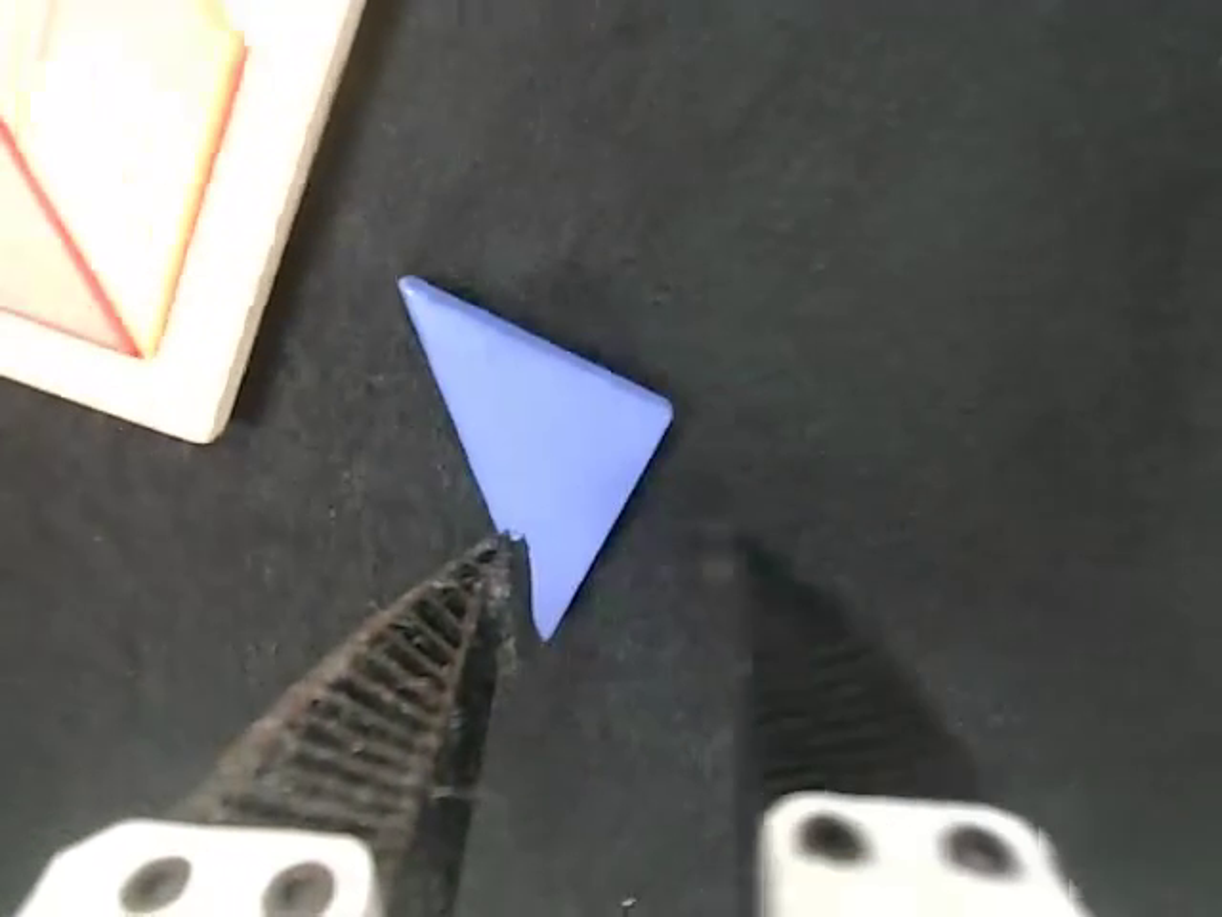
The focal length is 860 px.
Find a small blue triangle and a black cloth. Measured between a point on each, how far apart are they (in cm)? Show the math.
Small blue triangle: pixel (562, 434), depth ≈ 14.3 cm
Black cloth: pixel (902, 243), depth ≈ 14.4 cm
Difference in the image plane ≈ 6.5 cm
Depth difference = 14.4 - 14.3 = 0.1 cm
Straight-line distance = √(difference in the image plane² + depth difference²) = √(6.5² + 0.1²) = 6.5 cm
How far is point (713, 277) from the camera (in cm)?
14.3
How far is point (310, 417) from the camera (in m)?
0.144
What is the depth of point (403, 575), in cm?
15.4
